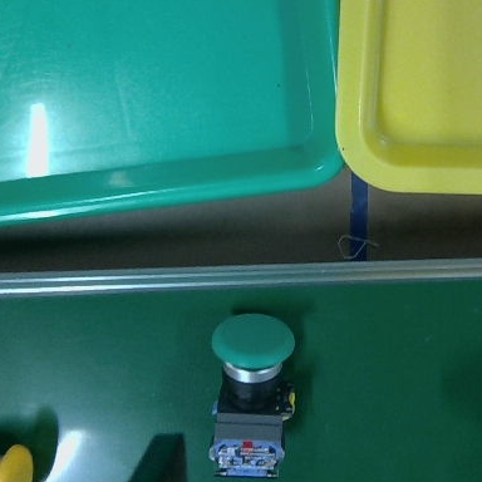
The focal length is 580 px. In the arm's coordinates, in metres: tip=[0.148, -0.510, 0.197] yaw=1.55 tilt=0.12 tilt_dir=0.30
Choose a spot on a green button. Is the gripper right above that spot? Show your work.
Green button: at (254, 342)
Spot straight below the gripper: (330, 290)
Error right in the picture ≈ -0.038 m
Error up in the picture ≈ -0.019 m
Picture right, in the arm's axes = (cos(yaw), sin(yaw)) = (cos(1.55), sin(1.55)) = (0.021, 1.000)
Picture up, in the arm's axes = (-sin(yaw), cos(yaw)) = (-1.000, 0.021)
Move = error right · picture right + error up · picture up = -0.038 · (0.021, 1.000) + (-0.019) · (-1.000, 0.021) = (0.018, -0.038) m
Goal = tip + move = (0.148, -0.510) + (0.018, -0.038) = (0.166, -0.548) m
Distance to move = √(0.018² + (-0.038)²) = 0.042 m
Lined up (within 0.02 m)? 0.042 ≥ 0.02, so no
